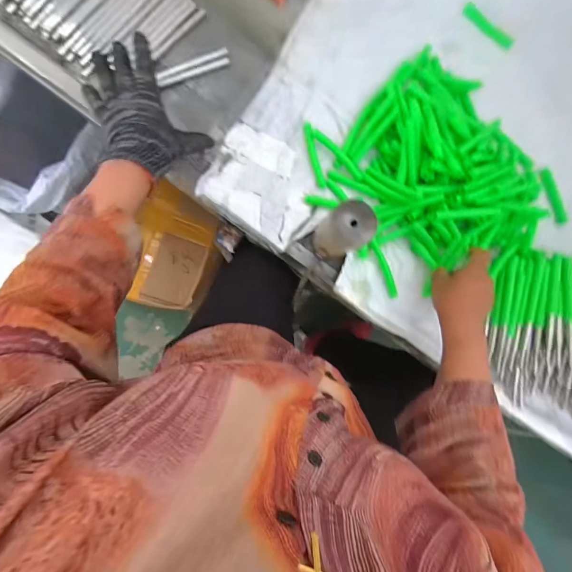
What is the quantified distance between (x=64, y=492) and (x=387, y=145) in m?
0.528

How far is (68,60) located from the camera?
471mm

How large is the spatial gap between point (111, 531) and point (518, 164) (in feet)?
2.145

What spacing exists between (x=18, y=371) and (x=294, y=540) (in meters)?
0.207

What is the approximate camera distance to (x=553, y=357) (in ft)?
1.530

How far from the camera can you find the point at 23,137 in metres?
0.801

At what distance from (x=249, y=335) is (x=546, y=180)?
1.852 ft

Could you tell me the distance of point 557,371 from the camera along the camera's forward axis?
18.41 inches

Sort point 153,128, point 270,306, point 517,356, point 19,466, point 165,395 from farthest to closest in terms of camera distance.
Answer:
point 270,306 > point 517,356 > point 153,128 > point 165,395 > point 19,466

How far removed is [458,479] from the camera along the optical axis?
320 mm

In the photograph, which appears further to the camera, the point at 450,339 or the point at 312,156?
the point at 312,156

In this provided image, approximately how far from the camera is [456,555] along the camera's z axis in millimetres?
199

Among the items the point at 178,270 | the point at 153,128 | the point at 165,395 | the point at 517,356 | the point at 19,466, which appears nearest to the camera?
the point at 19,466

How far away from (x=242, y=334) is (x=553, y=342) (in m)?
0.478

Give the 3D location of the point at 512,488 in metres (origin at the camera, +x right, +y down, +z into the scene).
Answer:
(0.233, 0.208, 0.307)

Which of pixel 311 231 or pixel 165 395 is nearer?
pixel 165 395

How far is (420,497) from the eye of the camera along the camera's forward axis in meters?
0.241

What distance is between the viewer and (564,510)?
138.3 centimetres

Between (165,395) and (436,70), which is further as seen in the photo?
(436,70)

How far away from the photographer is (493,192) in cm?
46.9

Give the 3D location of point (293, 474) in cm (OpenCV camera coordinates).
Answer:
(0.5, 12.7, 20.6)

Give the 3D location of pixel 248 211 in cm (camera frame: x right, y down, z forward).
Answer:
(-5.6, -11.2, 47.5)

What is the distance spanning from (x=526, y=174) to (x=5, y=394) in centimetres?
66.9
